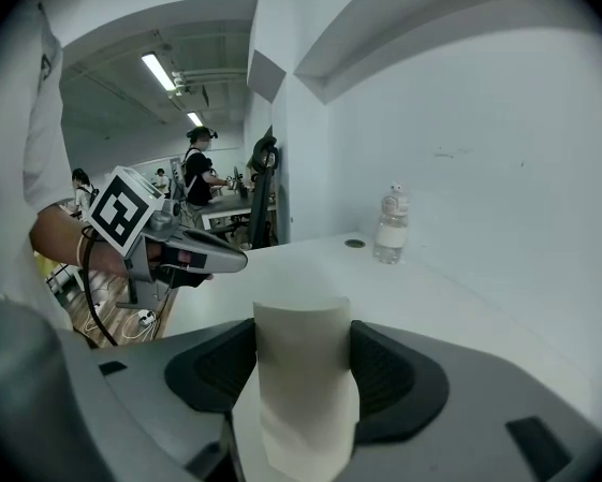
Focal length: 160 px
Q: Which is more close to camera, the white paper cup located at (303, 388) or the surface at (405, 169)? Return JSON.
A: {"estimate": "white paper cup located at (303, 388)"}
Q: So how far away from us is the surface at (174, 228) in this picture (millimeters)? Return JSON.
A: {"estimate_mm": 167}
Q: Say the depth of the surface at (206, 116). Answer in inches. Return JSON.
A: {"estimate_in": 150.4}
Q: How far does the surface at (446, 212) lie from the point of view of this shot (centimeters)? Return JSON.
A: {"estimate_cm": 28.3}
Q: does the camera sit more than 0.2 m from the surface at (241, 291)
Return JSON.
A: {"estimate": true}
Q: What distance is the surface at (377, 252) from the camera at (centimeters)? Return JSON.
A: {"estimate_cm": 40.7}
